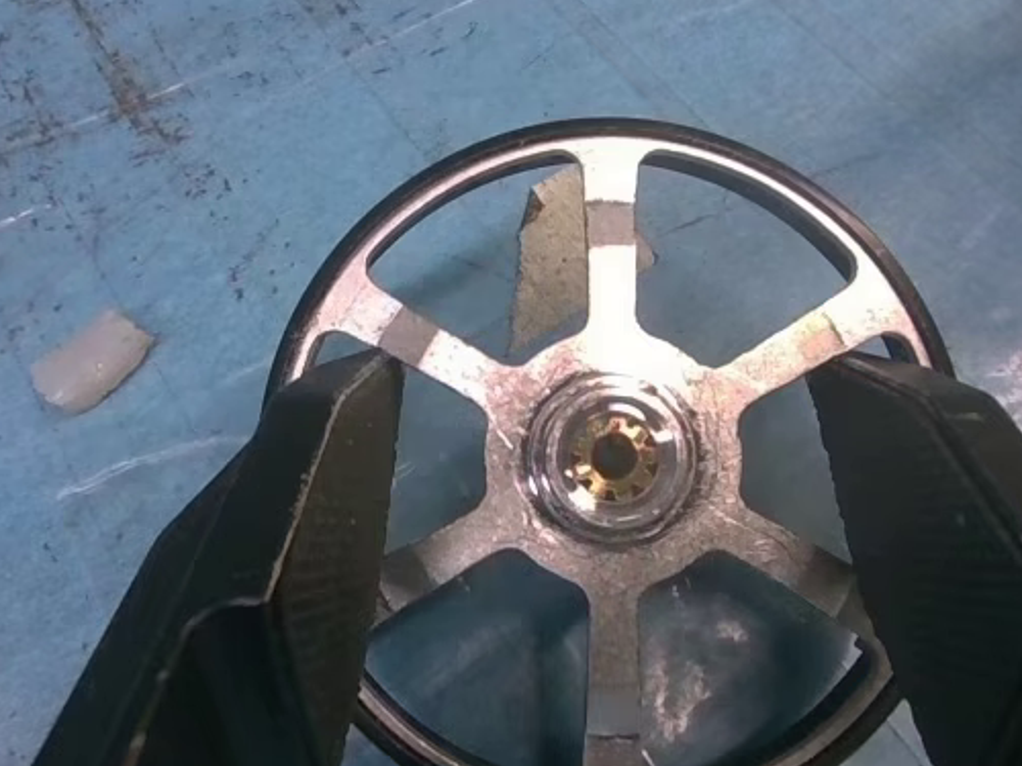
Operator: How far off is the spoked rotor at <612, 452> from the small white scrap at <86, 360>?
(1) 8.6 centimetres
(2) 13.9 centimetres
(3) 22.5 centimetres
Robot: (1)
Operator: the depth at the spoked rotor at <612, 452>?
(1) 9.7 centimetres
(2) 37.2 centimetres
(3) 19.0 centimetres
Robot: (1)
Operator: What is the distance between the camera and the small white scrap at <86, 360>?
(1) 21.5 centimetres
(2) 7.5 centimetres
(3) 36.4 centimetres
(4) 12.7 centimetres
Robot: (4)
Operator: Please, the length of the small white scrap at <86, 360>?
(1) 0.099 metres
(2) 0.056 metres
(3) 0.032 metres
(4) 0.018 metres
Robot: (4)
